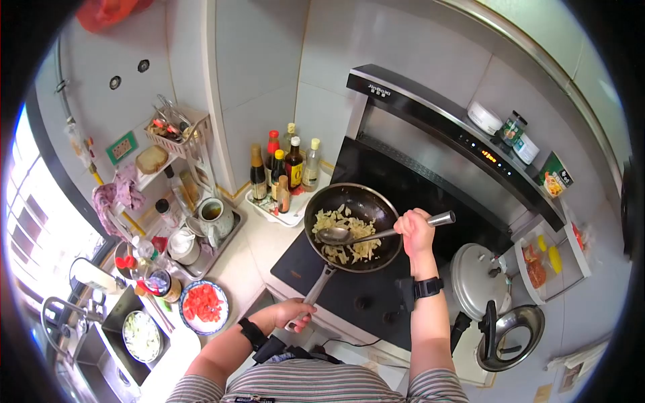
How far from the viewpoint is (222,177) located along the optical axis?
2.333 ft

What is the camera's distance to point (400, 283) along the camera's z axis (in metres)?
0.348

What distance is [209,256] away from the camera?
2.127 ft

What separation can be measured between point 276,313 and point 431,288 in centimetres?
32.0

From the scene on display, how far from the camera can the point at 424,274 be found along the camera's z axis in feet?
1.154

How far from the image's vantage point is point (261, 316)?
15.06 inches

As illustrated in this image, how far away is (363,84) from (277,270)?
628 mm

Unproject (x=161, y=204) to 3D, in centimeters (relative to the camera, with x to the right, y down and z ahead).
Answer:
(-62.0, -1.5, 62.2)

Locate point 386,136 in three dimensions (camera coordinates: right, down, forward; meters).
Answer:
(0.730, -0.813, 2.170)

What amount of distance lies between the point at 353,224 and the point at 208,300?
569 millimetres

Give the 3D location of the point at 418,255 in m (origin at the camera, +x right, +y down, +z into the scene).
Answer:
(0.187, 0.091, 0.362)

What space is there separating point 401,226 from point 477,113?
1.229ft

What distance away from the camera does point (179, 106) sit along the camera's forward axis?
49.5cm

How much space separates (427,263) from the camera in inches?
13.97

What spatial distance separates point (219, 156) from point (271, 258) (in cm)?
39.2

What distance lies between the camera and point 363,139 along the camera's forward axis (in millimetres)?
704

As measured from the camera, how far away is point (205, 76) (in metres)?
0.381
